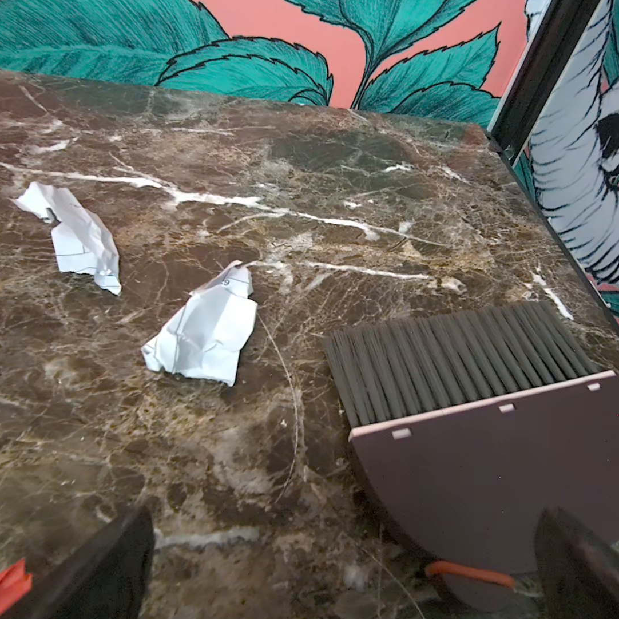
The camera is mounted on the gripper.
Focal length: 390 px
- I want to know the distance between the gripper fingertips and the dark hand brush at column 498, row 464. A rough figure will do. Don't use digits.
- ten centimetres
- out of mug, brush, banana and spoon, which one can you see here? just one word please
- brush
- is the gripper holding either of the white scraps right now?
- no, both white scraps are lying on the marble surface away from the gripper.
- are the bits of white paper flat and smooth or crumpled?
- they're crumpled and creased.
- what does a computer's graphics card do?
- it handles the work of drawing images and video for the screen.
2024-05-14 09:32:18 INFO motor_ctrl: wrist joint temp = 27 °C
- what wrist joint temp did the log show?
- 27 °c
